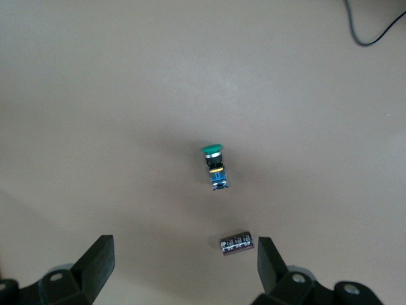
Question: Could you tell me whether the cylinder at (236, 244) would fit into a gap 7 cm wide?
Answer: yes

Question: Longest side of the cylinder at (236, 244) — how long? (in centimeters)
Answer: 6.2 cm

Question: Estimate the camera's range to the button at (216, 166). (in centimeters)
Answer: 44.1 cm

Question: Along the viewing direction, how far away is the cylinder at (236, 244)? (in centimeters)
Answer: 47.0 cm

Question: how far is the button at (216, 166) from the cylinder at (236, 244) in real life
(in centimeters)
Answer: 15.8 cm

